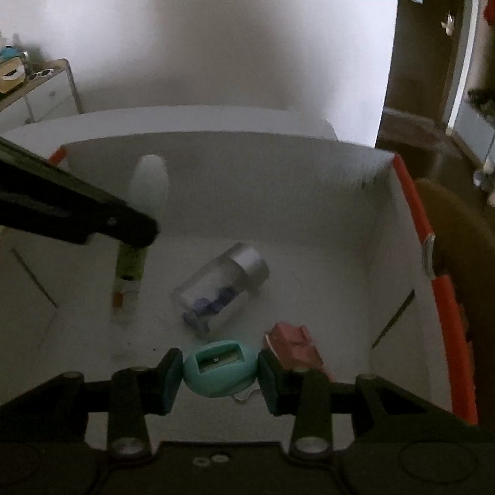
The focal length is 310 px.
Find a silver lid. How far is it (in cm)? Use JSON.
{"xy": [252, 264], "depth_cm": 22.6}
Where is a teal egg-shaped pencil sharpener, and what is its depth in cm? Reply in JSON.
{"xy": [219, 368], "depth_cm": 12.3}
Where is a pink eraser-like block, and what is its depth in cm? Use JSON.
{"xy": [295, 345], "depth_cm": 19.3}
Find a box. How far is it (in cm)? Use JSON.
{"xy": [411, 216], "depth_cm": 15.5}
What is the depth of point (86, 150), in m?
0.23
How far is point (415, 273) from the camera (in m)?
0.14
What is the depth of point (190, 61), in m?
0.93
